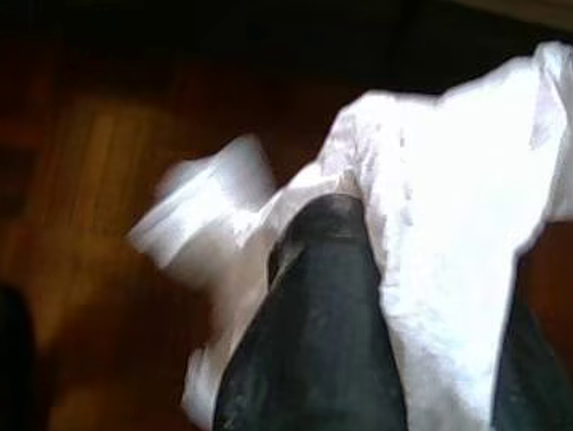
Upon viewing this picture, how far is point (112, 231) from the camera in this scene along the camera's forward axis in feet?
2.210

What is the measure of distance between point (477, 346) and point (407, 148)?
0.032 meters

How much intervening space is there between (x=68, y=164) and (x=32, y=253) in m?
0.097

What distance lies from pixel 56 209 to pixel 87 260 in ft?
0.200

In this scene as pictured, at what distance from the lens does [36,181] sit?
0.680m

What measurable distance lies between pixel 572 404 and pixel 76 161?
0.668 metres

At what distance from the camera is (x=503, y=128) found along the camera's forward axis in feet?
0.270

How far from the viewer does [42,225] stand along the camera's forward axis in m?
0.679

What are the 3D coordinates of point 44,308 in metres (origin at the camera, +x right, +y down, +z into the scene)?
(-0.242, 0.092, 0.677)

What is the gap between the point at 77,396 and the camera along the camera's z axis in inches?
26.53

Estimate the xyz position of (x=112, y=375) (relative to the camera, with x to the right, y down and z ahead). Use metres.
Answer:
(-0.172, 0.158, 0.671)

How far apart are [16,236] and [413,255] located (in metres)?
0.679

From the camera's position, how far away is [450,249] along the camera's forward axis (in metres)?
0.065

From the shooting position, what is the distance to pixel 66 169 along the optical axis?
67.7 cm

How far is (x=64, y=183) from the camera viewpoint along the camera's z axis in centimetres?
67.8

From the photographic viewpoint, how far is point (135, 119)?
67.2 centimetres

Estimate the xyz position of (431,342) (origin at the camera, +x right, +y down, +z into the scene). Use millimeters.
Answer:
(13, 12, 59)

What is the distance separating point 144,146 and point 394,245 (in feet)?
2.063
